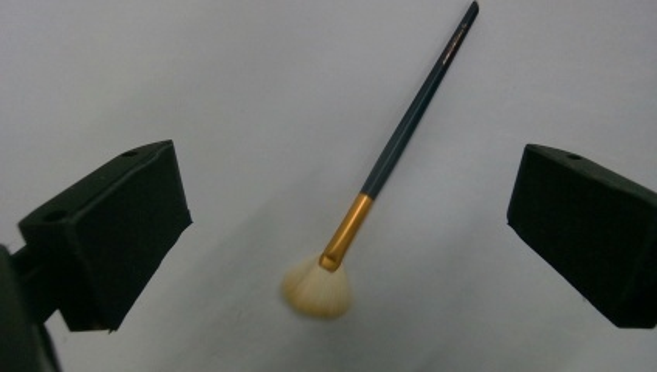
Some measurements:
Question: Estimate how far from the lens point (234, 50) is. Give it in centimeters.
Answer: 16.0 centimeters

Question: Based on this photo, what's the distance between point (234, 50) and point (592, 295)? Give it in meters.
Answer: 0.161 meters

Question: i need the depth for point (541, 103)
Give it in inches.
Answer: 6.2 inches

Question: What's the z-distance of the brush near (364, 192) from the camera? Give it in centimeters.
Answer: 14.7 centimeters

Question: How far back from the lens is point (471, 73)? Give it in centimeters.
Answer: 15.8 centimeters

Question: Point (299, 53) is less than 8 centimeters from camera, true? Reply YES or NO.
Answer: NO

